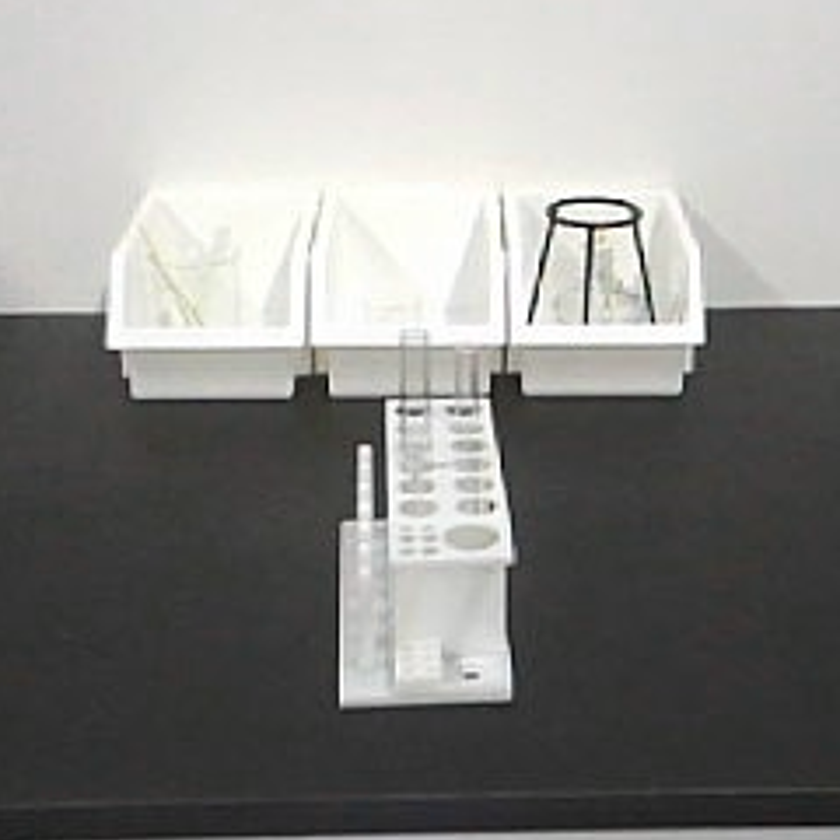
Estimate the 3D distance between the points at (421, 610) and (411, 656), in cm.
2.7
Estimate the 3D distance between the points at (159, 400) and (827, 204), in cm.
61.9
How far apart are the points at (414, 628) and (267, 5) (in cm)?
68.5
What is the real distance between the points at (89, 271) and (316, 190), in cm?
21.8
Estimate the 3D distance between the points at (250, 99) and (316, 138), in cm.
6.6
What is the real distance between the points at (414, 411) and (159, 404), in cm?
37.0
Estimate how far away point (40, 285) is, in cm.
155.6
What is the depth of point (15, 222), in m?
1.528
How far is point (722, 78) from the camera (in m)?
1.497
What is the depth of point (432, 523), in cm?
98.6
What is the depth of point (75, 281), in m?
1.552
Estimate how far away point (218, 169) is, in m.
1.519
